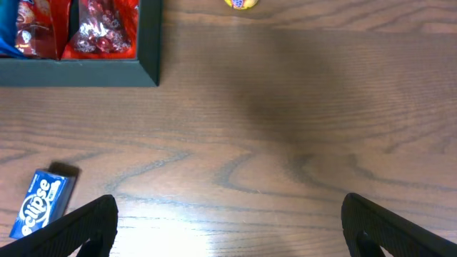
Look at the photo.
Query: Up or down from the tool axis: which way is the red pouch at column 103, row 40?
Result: up
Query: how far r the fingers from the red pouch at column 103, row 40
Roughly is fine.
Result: about 27 centimeters
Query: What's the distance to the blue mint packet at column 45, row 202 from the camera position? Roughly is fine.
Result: about 26 centimeters
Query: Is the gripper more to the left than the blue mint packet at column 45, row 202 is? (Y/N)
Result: N
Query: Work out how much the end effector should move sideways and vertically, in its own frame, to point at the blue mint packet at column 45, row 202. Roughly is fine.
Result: 20 centimeters to the left, then 11 centimeters down
